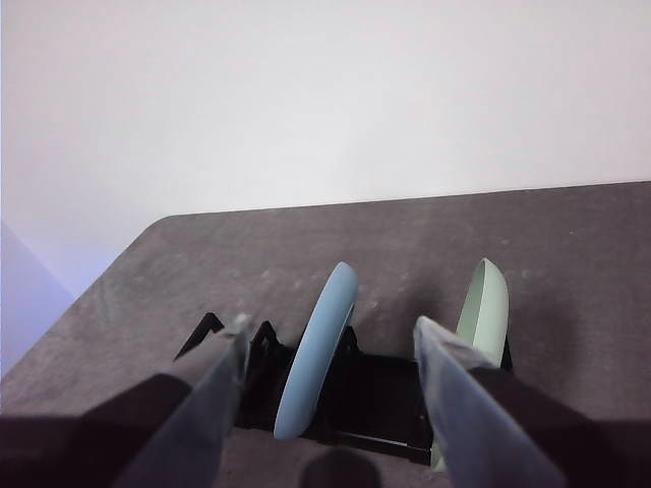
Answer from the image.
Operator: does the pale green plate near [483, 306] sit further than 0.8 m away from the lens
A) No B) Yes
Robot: A) No
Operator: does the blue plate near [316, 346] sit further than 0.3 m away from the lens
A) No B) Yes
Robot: B) Yes
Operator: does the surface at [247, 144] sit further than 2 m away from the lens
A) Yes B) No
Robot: B) No
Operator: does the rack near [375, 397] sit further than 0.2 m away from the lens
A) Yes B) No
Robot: A) Yes
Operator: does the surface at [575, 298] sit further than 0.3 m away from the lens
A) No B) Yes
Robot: B) Yes
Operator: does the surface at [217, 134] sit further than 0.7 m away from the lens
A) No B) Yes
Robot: B) Yes
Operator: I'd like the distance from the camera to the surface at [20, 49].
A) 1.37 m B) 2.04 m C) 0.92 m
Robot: C) 0.92 m
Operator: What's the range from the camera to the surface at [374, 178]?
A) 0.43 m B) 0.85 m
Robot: B) 0.85 m
